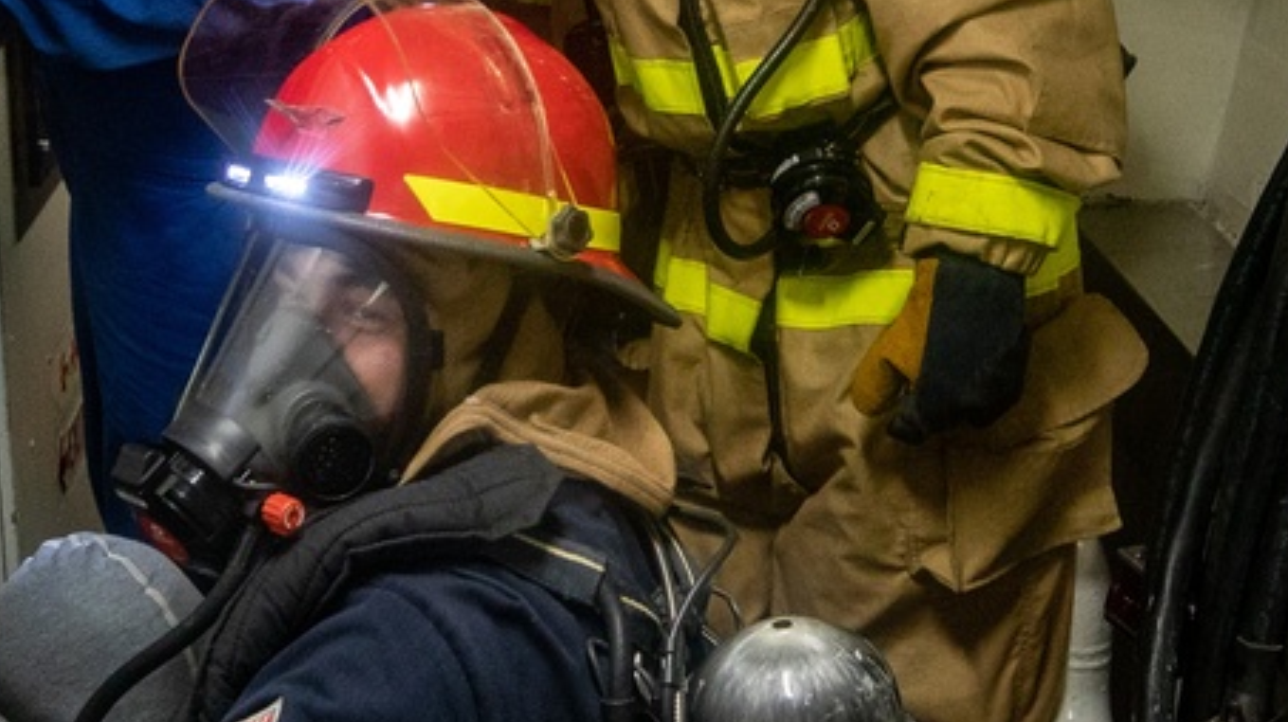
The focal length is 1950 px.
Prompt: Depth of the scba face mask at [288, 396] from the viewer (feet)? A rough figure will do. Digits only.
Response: 4

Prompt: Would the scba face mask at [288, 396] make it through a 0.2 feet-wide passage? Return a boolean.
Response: False

